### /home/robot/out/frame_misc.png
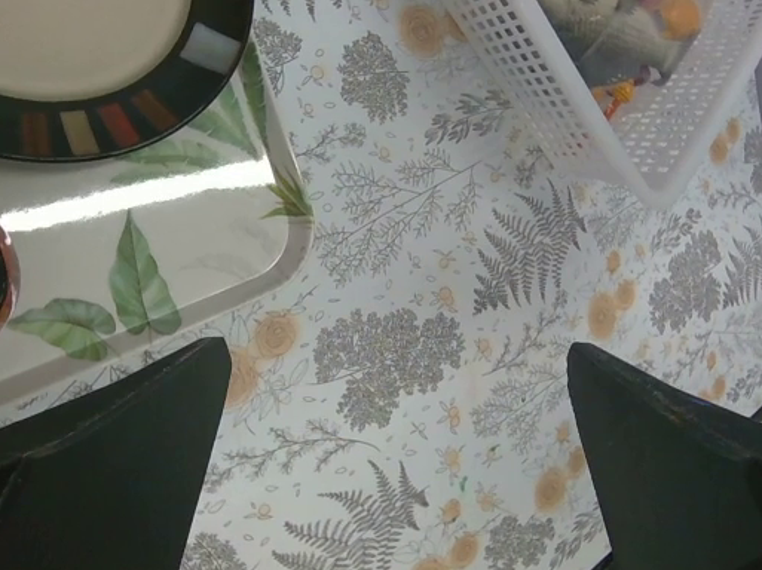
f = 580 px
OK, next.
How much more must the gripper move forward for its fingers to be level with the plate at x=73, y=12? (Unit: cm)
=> 21.5
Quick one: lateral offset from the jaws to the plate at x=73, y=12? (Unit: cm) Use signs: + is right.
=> -16.9
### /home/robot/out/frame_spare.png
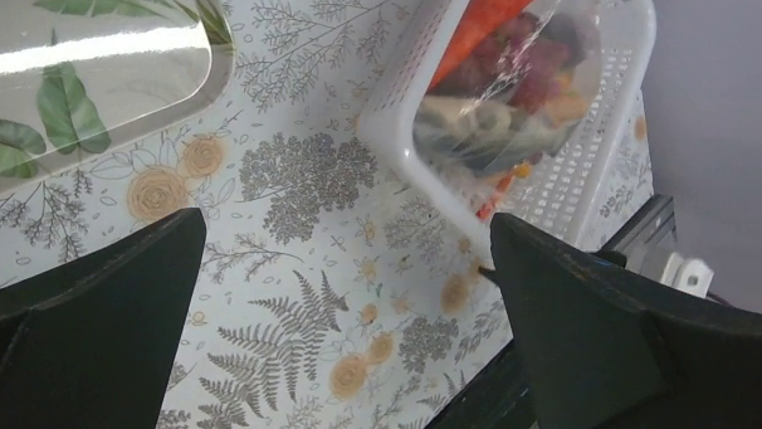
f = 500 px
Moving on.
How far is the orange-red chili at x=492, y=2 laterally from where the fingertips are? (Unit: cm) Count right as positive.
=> +11.1
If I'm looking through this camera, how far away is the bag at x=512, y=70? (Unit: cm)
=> 40.3
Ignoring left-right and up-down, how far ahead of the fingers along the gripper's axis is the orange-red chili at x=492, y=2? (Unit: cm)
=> 26.0
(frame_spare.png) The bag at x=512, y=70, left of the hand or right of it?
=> right
